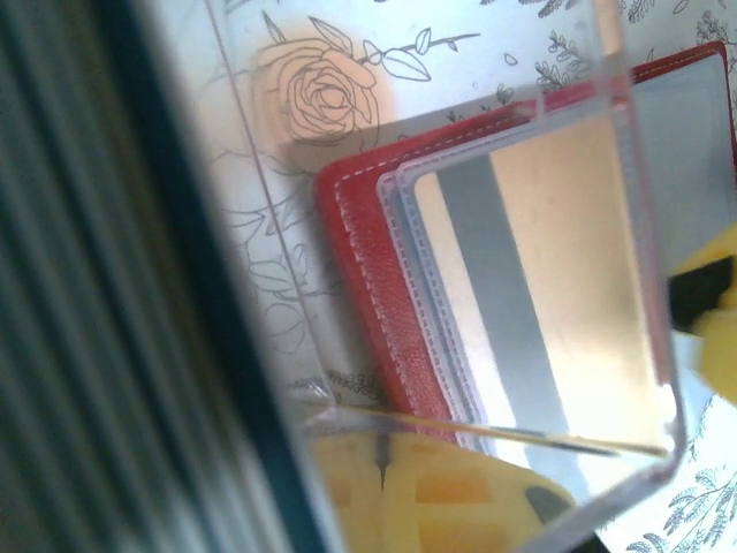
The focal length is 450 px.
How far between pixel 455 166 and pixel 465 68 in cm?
2.4

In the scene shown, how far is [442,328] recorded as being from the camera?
9.9 centimetres

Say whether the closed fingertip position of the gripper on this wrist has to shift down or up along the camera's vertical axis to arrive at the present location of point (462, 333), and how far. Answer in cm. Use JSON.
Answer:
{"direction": "up", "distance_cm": 2.2}

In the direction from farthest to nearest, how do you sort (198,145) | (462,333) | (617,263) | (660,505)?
(660,505) > (617,263) > (462,333) > (198,145)

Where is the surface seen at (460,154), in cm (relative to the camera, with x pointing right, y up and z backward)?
(2.0, 2.7, -10.1)

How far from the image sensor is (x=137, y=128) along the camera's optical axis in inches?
2.97

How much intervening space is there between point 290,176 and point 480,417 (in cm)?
6.8

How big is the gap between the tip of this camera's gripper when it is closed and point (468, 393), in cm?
2.3

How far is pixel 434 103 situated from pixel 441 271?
0.037 meters

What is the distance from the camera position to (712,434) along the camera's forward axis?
0.168m

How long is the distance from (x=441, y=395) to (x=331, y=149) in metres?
0.057

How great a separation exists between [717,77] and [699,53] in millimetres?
14

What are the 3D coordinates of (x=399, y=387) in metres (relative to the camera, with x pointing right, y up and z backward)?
(0.006, -0.023, -0.095)

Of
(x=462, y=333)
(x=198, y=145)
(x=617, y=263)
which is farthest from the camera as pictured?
(x=617, y=263)

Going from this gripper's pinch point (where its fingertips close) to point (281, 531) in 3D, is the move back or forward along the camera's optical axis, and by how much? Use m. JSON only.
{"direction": "back", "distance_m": 0.036}

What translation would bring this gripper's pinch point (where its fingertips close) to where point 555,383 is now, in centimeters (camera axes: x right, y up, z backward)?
(4.6, 0.7, -2.2)

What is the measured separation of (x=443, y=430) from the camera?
0.099m

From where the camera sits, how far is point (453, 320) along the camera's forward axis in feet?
0.329

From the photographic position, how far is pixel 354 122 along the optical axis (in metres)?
0.090

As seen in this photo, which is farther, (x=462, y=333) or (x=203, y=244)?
(x=462, y=333)

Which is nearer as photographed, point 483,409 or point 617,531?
point 483,409

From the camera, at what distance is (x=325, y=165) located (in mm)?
87

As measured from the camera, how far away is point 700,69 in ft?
0.504

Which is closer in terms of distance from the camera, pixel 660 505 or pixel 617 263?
pixel 617 263

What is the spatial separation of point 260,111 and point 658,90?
130mm

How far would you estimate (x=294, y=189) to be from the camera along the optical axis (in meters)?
0.084

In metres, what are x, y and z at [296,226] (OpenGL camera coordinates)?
(-0.014, 0.010, -0.085)
